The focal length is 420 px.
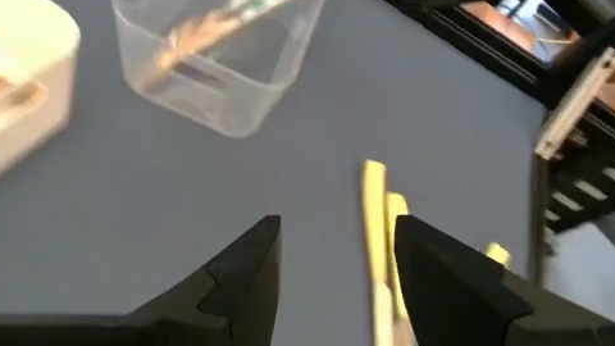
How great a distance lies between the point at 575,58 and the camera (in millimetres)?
534

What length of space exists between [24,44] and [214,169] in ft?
0.537

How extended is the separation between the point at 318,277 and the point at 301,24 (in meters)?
0.257

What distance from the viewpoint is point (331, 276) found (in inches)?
13.10

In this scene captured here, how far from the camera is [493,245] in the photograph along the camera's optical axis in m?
0.404

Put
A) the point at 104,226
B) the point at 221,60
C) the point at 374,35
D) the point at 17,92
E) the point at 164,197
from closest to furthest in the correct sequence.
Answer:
1. the point at 17,92
2. the point at 104,226
3. the point at 164,197
4. the point at 221,60
5. the point at 374,35

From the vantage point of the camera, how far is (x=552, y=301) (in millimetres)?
65

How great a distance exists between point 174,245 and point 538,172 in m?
0.438

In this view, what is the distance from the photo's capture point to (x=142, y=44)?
291 millimetres

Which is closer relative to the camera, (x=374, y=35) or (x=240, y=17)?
(x=240, y=17)

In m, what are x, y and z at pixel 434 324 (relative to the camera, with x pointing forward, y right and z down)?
(0.083, 0.025, 0.030)

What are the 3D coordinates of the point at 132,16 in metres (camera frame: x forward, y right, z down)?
(0.318, -0.138, -0.123)

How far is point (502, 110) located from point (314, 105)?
0.279 metres

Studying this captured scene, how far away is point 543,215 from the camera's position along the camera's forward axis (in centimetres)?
46.9

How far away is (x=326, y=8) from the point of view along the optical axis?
19.81 inches

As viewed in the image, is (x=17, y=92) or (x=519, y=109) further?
(x=519, y=109)

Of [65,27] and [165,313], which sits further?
[65,27]

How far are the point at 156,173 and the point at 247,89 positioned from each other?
0.317 feet

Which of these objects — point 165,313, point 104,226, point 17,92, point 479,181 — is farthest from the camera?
point 479,181

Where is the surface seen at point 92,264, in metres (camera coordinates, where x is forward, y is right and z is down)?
(0.269, -0.140, 0.060)

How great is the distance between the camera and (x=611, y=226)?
3.847ft

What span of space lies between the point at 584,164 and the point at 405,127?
35.7 cm

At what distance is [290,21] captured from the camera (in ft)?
1.484
